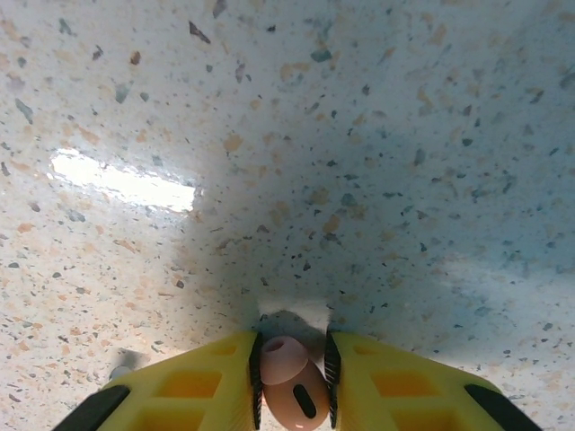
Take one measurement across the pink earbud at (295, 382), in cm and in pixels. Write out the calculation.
Physical span ≈ 1.4 cm
Edges: (263, 393), (321, 374)
Span in the image = √((321 − 263)² + (393 − 374)²) = 61 px
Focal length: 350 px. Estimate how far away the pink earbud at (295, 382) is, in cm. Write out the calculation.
Distance from the camera = focal length × physical span / span in the image = 350 × 1.4 / 61 = 8.0 cm
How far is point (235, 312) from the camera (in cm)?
8.8
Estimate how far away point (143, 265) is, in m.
0.08
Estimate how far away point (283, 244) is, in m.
0.08
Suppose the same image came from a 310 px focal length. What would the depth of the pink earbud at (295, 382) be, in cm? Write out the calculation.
Distance from the camera = focal length × physical span / span in the image = 310 × 1.4 / 61 = 7.1 cm
